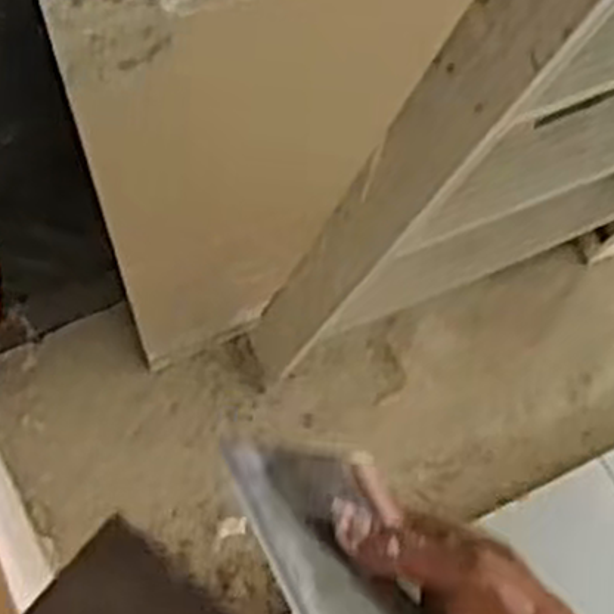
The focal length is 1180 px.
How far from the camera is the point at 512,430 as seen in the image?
5.237 ft

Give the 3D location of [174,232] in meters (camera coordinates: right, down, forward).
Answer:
(-0.162, -0.092, 1.446)

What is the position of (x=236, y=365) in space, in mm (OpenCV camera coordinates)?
(-95, 78, 1590)

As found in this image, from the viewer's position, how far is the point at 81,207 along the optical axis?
1356 millimetres

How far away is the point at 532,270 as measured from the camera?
1675mm

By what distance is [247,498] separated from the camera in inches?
19.25

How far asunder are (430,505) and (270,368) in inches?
11.15

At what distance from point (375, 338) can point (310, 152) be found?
0.325 m

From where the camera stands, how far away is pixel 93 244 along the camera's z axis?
55.39 inches

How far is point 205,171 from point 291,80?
0.487 ft

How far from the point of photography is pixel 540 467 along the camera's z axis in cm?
161.1

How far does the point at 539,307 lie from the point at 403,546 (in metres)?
1.183

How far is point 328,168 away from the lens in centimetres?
147.4

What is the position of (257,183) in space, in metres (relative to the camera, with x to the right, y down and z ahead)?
(-0.061, -0.151, 1.445)

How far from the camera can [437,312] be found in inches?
65.71

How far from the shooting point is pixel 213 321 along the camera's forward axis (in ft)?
5.111

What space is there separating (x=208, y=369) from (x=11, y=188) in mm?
408

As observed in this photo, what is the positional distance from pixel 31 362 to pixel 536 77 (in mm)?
984
